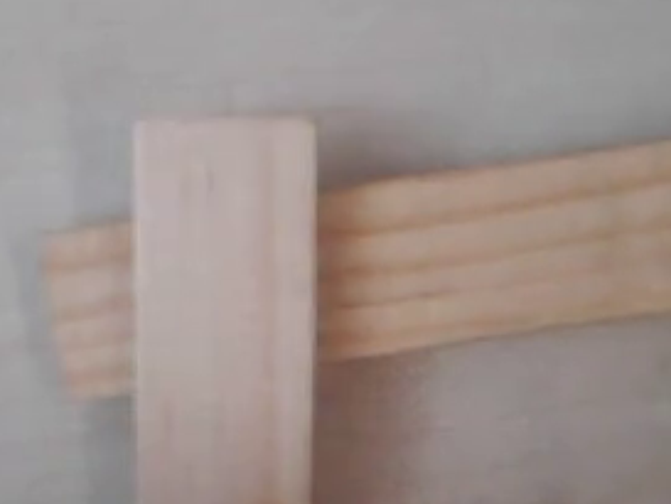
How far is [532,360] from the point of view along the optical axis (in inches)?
5.70

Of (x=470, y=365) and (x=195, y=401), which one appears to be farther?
(x=470, y=365)

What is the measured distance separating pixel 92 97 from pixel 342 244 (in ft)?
0.110

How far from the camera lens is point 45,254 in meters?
0.132

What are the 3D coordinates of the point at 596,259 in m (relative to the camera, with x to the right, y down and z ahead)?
(0.029, 0.001, 0.141)

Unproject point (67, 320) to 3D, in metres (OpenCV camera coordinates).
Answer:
(-0.030, 0.008, 0.132)

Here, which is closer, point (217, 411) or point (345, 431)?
point (217, 411)

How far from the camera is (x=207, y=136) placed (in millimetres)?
113

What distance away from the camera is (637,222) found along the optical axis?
14.2 cm

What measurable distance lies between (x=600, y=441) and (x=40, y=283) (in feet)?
0.224

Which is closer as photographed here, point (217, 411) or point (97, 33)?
point (217, 411)

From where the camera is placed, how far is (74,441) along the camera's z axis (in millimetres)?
133

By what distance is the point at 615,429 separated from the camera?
0.146 meters

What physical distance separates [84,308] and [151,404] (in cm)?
2.4

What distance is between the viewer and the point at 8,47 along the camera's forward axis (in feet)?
0.444

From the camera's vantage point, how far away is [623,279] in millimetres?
141

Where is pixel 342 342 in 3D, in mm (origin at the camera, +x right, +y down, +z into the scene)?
(1, 10, 131)

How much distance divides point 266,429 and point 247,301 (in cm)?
1.2

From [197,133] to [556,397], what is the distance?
5.8cm

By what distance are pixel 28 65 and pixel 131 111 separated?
13 millimetres

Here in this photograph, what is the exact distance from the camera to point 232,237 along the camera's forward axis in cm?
11.3
